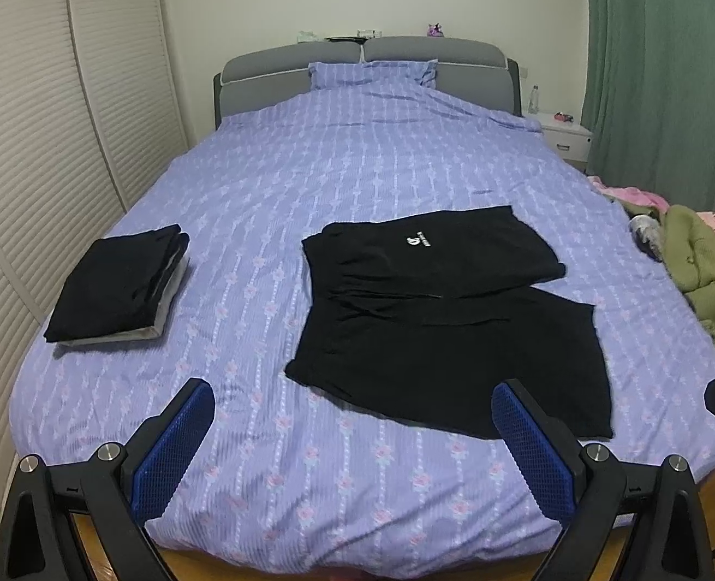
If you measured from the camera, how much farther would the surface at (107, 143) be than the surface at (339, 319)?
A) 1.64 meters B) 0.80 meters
B
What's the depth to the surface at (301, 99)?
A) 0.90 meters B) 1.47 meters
B
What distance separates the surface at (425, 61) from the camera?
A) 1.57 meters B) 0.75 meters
A
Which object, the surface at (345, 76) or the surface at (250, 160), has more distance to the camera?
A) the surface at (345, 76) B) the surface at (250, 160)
A
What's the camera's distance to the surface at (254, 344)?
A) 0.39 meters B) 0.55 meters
B
